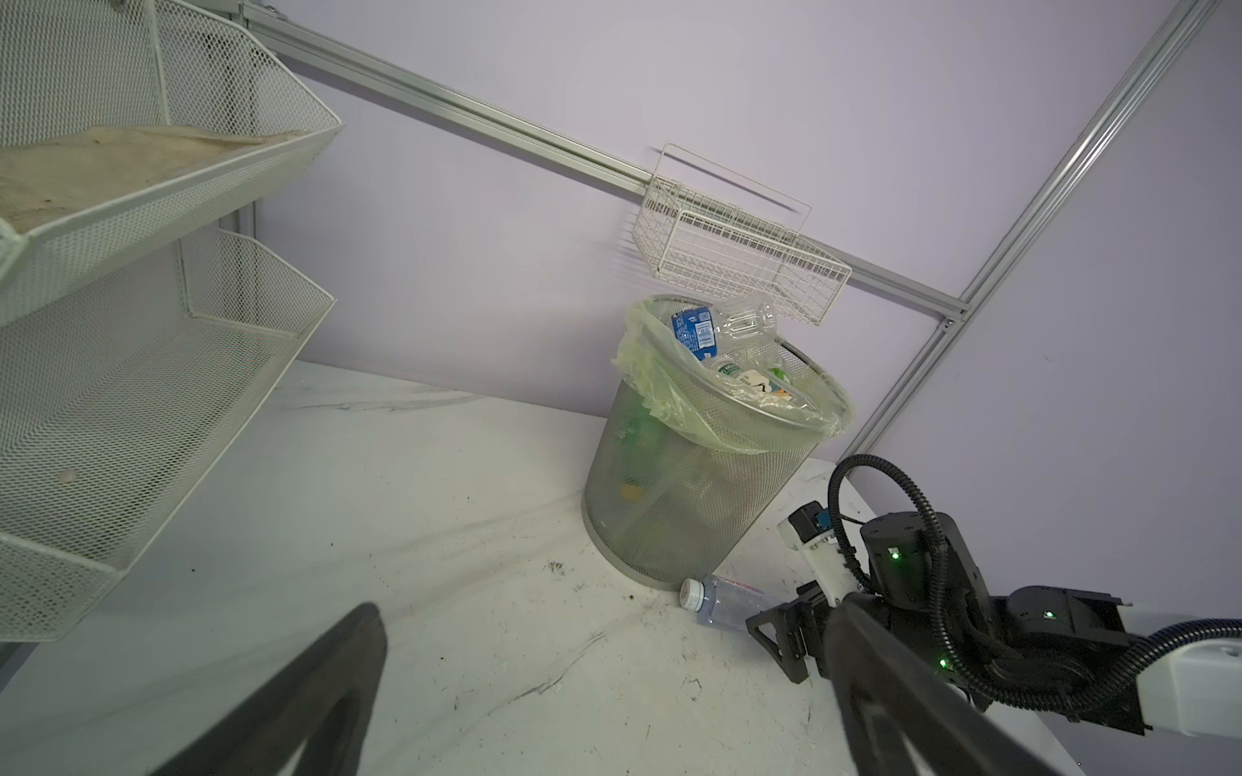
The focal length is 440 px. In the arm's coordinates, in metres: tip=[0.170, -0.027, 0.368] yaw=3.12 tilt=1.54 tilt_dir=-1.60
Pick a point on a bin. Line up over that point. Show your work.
Bin: pixel (696, 456)
Spot straight below the gripper: below the picture
Error right in the picture ≈ 0.155 m
Error up in the picture ≈ 0.302 m
Picture right, in the arm's axes = (cos(yaw), sin(yaw)) = (cos(3.12), sin(3.12)) = (-1.000, 0.022)
Picture up, in the arm's axes = (-sin(yaw), cos(yaw)) = (-0.022, -1.000)
Move = error right × picture right + error up × picture up = 0.155 × (-1.000, 0.022) + 0.302 × (-0.022, -1.000) = (-0.162, -0.299) m
Goal = tip + move = (0.170, -0.027) + (-0.162, -0.299) = (0.008, -0.326) m
Distance to move = √((-0.162)² + (-0.299)²) = 0.340 m
Lined up before the move (within 0.02 m)? 0.340 ≥ 0.02, so no
